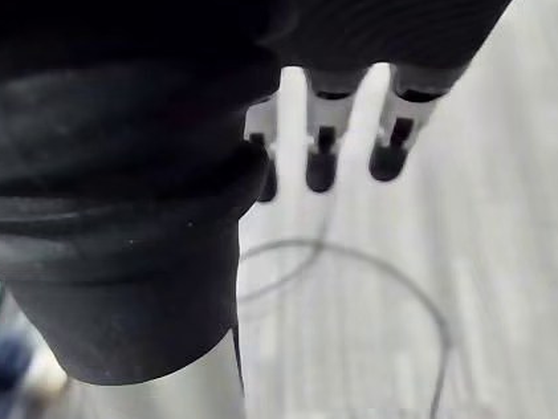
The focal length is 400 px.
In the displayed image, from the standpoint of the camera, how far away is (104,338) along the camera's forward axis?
6.2cm

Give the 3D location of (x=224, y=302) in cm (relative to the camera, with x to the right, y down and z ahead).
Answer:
(-0.9, 1.6, 6.9)

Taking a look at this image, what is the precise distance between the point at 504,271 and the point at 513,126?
0.857 ft

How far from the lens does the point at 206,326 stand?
0.220 ft

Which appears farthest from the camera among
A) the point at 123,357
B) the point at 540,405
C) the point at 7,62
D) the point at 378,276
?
the point at 378,276

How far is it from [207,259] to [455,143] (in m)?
0.745

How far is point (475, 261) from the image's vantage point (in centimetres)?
61.7

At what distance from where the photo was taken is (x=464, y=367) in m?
0.559

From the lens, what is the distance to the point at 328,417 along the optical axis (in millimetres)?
606

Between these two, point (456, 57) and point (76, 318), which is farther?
point (456, 57)

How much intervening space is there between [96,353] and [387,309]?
0.626m

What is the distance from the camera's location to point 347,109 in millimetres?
134

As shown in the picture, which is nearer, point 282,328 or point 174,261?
point 174,261

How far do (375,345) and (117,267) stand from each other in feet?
2.062

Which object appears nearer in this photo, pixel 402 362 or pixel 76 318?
pixel 76 318

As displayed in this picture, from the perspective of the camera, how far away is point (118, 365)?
2.55 inches

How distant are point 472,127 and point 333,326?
432 millimetres

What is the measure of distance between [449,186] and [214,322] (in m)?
0.693

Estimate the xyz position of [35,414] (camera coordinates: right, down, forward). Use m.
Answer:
(-0.477, 0.401, 0.774)

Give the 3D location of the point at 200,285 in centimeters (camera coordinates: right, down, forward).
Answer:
(-1.2, 1.2, 6.3)

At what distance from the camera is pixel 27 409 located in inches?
30.29

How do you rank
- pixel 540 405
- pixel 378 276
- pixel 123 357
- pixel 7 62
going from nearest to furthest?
1. pixel 7 62
2. pixel 123 357
3. pixel 540 405
4. pixel 378 276

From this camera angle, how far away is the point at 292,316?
27.81 inches
